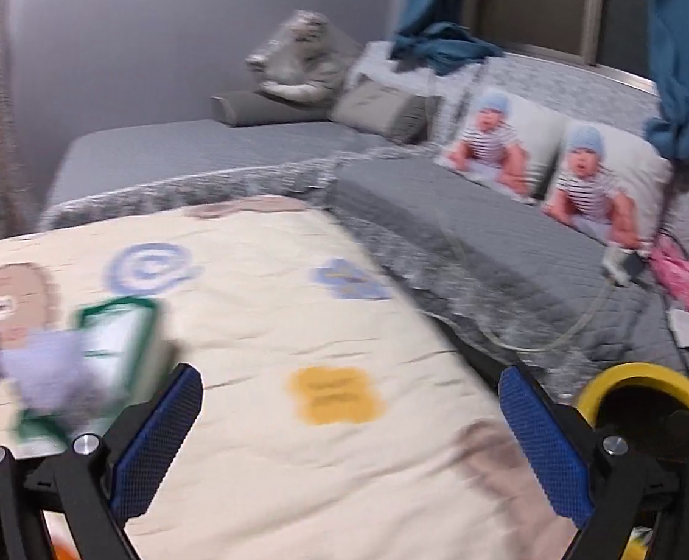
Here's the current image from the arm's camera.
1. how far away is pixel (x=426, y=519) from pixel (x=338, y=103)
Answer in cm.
About 192.1 centimetres apart.
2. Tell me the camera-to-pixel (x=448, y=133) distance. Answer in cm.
144.7 centimetres, roughly.
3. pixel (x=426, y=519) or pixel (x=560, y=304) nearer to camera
The nearer one is pixel (x=426, y=519).
